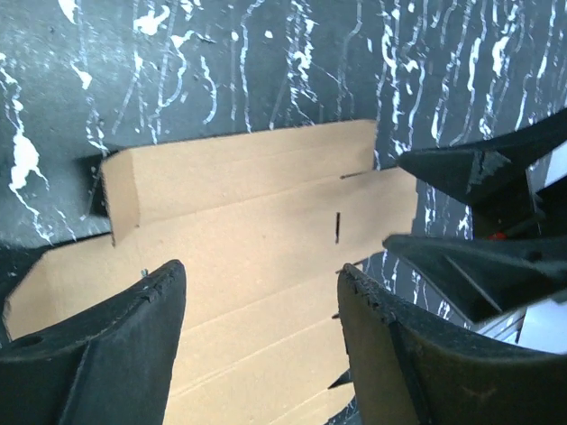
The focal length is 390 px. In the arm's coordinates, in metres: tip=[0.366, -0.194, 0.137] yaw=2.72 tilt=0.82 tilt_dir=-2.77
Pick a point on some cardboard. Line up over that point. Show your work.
Cardboard: at (226, 203)
Spot straight below the gripper: (144, 197)
Offset right in the picture ~ 0.058 m
Offset up in the picture ~ -0.015 m
Picture right, in the arm's axes = (cos(yaw), sin(yaw)) = (cos(2.72), sin(2.72)) = (-0.912, 0.409)
Picture up, in the arm's axes = (-sin(yaw), cos(yaw)) = (-0.409, -0.912)
Move = offset right * picture right + offset up * picture up = 0.058 * (-0.912, 0.409) + (-0.015) * (-0.409, -0.912) = (-0.047, 0.037) m
New position = tip + move = (0.366, -0.194) + (-0.047, 0.037) = (0.319, -0.157) m
Distance to move = sqrt((-0.047)**2 + 0.037**2) = 0.060 m
Lined up before moving (within 0.02 m)? 0.060 >= 0.02, so no
